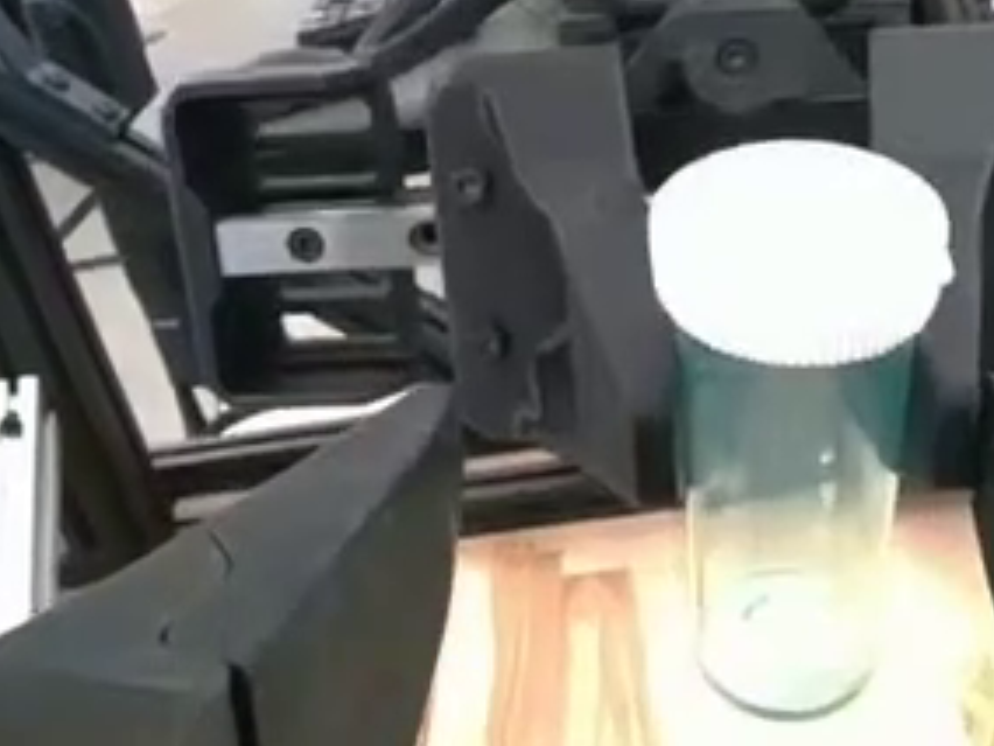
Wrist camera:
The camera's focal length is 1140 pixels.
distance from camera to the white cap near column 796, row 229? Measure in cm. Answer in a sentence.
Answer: The white cap near column 796, row 229 sits 9.8 centimetres from the camera.
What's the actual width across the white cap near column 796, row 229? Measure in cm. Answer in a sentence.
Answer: The white cap near column 796, row 229 is approximately 2.5 centimetres in width.
